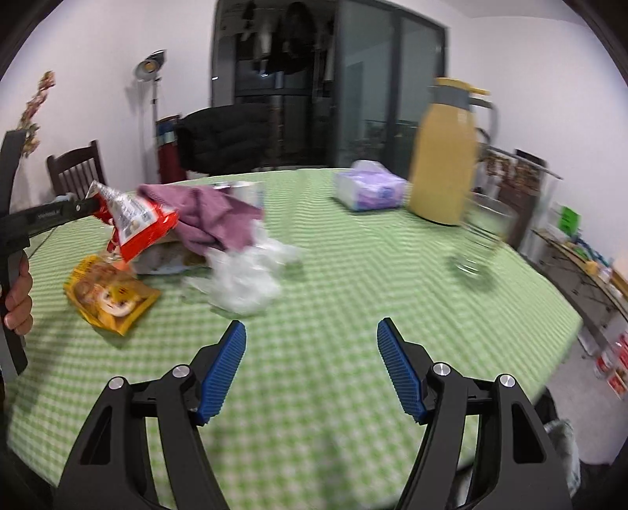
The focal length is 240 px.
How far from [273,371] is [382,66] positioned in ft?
8.230

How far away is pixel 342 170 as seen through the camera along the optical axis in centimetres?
75.6

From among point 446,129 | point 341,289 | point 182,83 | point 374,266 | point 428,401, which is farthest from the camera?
point 182,83

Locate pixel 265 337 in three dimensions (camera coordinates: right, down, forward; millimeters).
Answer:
(-43, 70, 211)

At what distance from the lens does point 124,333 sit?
188 millimetres

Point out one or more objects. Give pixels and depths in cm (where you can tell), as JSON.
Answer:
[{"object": "yellow jug", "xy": [443, 156], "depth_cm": 38.2}, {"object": "purple tissue pack", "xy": [371, 190], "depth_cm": 43.7}, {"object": "green checked tablecloth", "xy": [353, 314], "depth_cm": 23.9}, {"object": "drinking glass", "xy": [482, 235]}]

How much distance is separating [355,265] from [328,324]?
0.358 feet

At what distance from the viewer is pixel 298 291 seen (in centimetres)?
26.4

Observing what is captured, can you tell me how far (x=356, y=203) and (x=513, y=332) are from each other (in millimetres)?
346

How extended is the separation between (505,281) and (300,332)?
0.322 m

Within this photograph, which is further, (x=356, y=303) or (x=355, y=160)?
(x=355, y=160)

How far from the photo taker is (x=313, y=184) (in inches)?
23.76

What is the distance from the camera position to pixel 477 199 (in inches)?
11.60

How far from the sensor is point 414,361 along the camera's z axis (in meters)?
0.080

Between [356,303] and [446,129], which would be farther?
[446,129]

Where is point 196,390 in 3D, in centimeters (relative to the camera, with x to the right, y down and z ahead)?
(-3.9, 4.3, 6.6)

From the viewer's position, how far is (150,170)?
1.483m

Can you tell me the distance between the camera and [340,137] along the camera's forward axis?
199.5 cm
